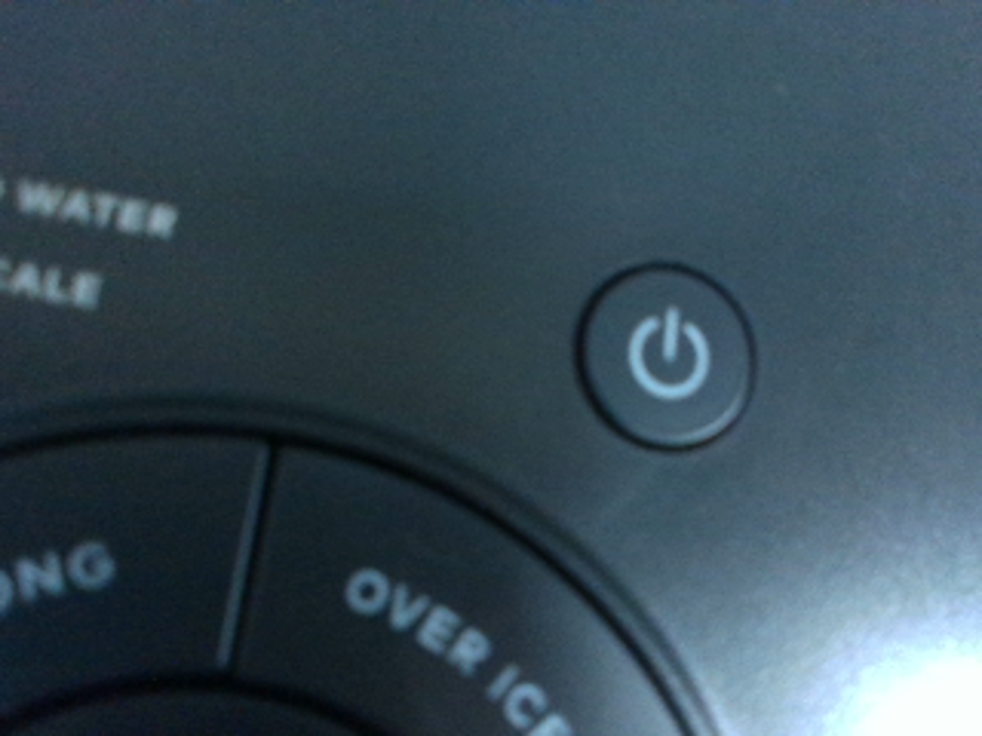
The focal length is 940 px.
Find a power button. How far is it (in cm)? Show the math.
Location: (667, 357)
Edges: (665, 268), (665, 446)
Size in the image = 446 - 268 = 178 px
Real size ≈ 1.2 cm
Distance from the camera = focal length · real size / size in the image = 940 · 1.2 / 178 = 6.3 cm
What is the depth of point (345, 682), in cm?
5.2
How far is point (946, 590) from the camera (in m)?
0.06
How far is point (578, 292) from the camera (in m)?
0.06
